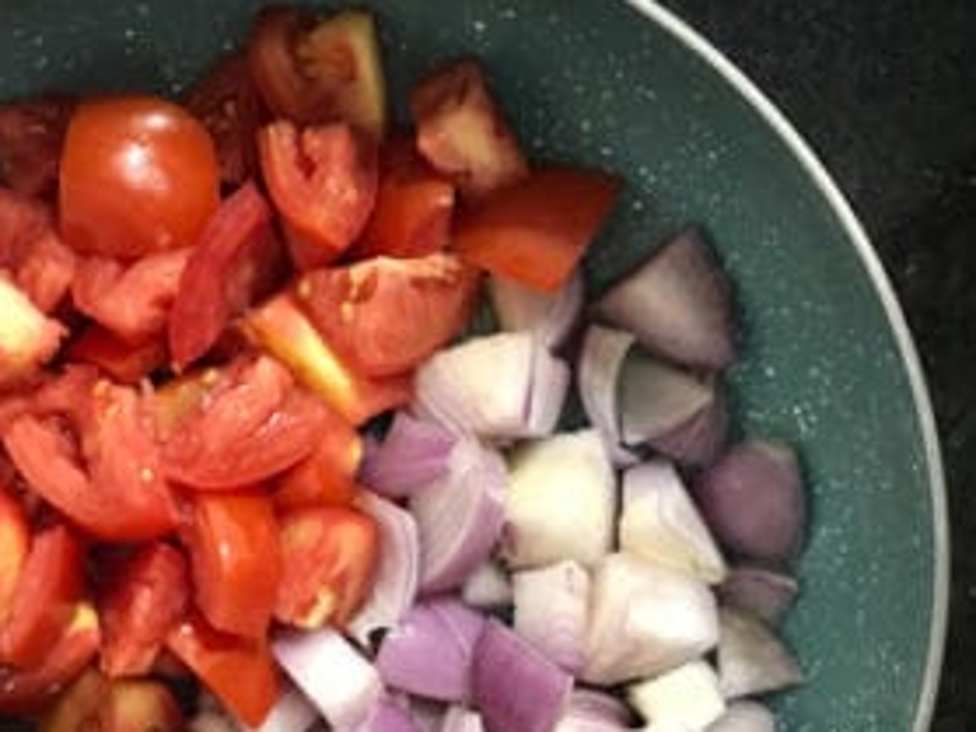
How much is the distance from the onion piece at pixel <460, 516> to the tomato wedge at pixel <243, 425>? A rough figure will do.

approx. 2 inches

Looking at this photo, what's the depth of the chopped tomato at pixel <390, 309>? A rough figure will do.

approx. 23 inches

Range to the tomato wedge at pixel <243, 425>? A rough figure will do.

approx. 23 inches

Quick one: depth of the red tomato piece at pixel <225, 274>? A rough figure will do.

approx. 24 inches

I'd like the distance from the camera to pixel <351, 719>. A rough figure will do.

approx. 24 inches

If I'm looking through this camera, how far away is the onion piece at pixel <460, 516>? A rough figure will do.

approx. 24 inches

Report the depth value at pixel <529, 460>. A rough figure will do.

approx. 24 inches

